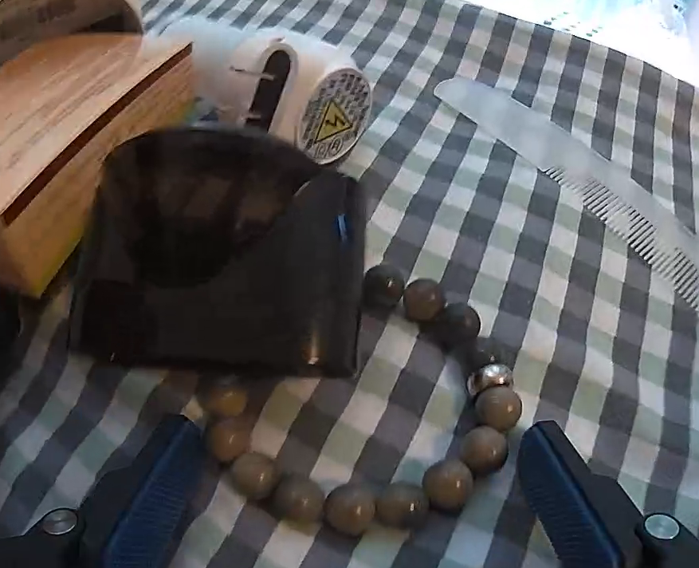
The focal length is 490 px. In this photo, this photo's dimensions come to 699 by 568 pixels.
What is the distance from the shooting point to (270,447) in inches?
4.53

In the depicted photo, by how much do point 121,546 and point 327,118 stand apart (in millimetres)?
132

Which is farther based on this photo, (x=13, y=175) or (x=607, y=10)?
(x=607, y=10)

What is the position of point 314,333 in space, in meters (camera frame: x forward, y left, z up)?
(0.097, 0.007, -0.010)

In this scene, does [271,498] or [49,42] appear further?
[49,42]

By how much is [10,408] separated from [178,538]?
0.06m

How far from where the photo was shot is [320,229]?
10.3 centimetres

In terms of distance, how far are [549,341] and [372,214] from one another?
0.07 meters

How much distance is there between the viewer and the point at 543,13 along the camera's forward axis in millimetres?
1540

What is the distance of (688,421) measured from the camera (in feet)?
0.37

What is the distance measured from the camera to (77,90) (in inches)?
4.99

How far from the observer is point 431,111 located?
190 millimetres

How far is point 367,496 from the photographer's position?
10.3 cm

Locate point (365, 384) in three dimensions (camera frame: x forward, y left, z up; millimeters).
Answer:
(125, -4, -26)

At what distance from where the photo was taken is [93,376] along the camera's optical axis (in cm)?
12.1

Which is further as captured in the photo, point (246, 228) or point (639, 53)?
point (639, 53)

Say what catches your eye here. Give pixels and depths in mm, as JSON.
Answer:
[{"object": "round end label", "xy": [337, 125], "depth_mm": 158}, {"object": "dark pouch", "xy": [220, 267], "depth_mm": 100}]

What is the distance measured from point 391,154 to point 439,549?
0.426 ft
